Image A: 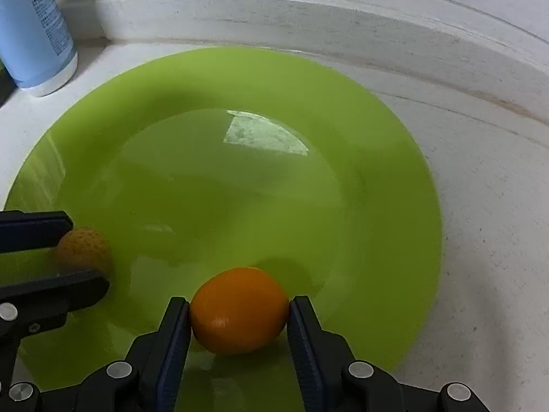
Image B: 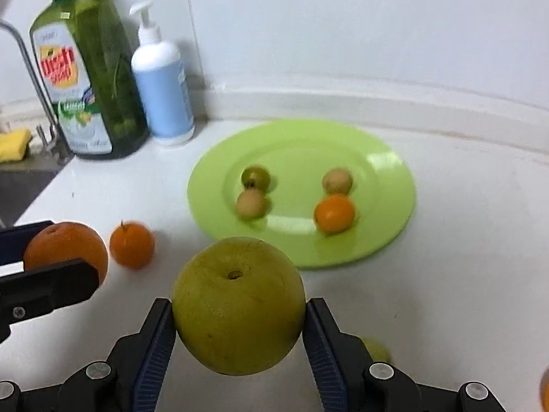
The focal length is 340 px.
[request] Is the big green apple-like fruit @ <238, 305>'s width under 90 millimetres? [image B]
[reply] yes
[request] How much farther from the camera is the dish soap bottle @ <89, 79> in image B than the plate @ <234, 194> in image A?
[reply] 179 millimetres
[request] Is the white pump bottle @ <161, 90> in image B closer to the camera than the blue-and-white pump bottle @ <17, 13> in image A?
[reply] no
